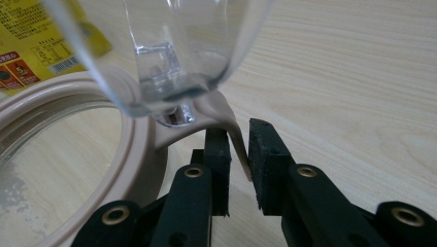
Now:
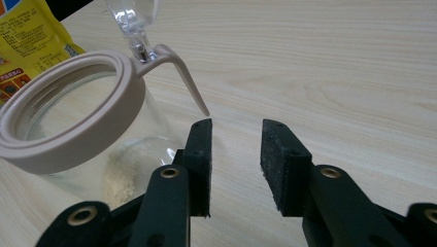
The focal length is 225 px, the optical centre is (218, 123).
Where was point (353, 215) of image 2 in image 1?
on the gripper
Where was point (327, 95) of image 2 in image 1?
[410, 151]
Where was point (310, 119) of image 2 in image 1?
[387, 187]
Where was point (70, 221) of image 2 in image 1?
on the gripper
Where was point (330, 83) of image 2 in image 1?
[414, 133]
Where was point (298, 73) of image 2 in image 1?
[366, 109]
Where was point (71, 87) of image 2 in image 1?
[60, 115]
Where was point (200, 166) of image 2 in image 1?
on the gripper
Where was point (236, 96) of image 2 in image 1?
[280, 129]
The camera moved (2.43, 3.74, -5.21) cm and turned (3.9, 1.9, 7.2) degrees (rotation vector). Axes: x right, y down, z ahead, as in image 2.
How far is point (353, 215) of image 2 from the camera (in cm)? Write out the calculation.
In image 1: it moves with the camera, so can't triangulate
Estimated depth ≈ 5.3 cm
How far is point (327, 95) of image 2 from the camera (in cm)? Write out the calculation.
In image 1: (410, 151)
Lens distortion: small
Without the rotation = (410, 151) rotated by (-3.9, -1.9, -7.2) degrees = (402, 142)
Parallax in x = 402 − 327 = 75 px
Pixels from centre = 402 − 218 = 184 px
Depth = (focal length × move right − pixels from centre × move ahead) / parallax = (225 × 2.43 − 184 × (-5.21)) / 75 = (546.75 − (-958.64)) / 75 = 1505.39 / 75 = 20.1 cm
